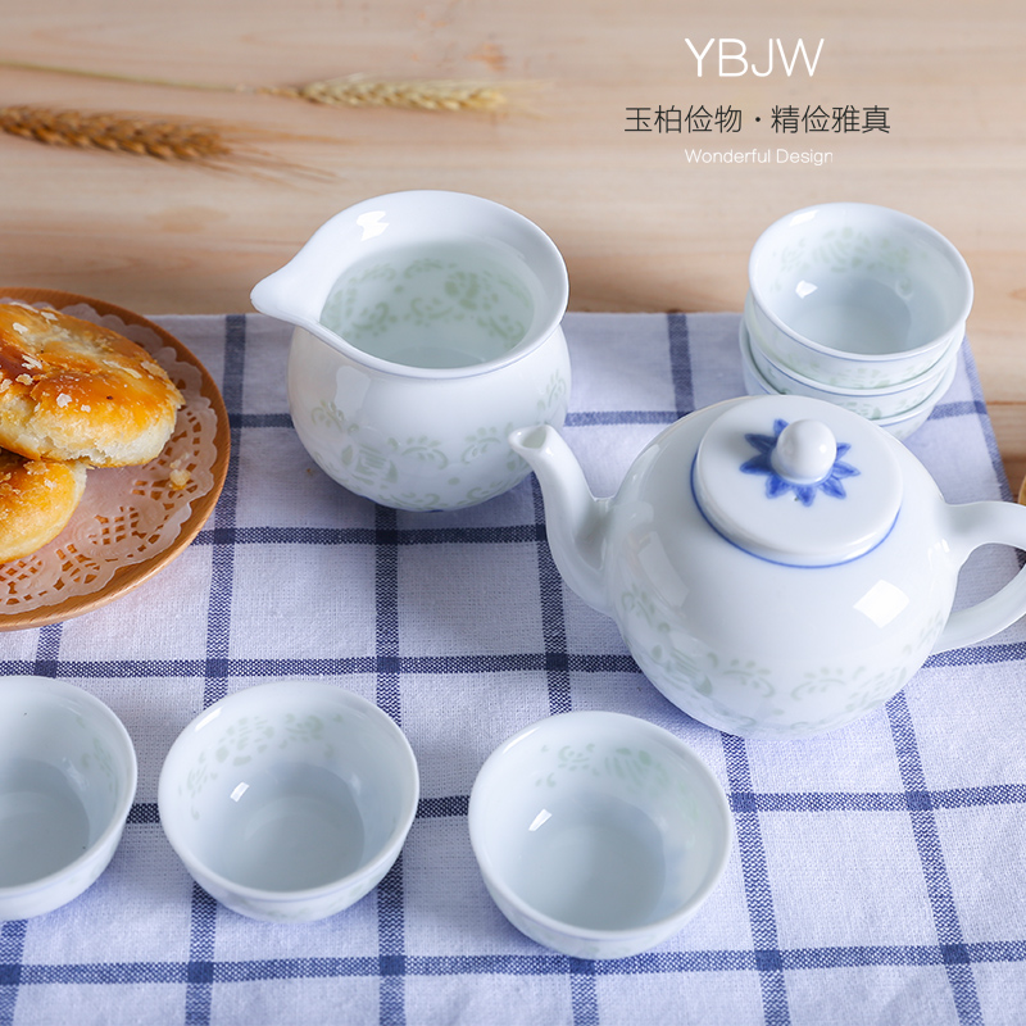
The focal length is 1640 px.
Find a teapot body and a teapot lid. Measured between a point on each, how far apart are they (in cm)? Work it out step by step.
Teapot body: at (770, 605), depth ≈ 41.3 cm
Teapot lid: at (798, 480), depth ≈ 41.3 cm
Difference in the image plane ≈ 3.2 cm
Depth difference = 41.3 − 41.3 = 0.0 cm
Total distance = √(difference in the image plane² + depth difference²) = √(3.2² + 0.0²) = 3.2 cm
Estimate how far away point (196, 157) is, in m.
0.614
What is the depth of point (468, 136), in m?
0.625
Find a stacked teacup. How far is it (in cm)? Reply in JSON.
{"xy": [856, 313], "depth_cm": 53.4}
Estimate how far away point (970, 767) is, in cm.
45.9
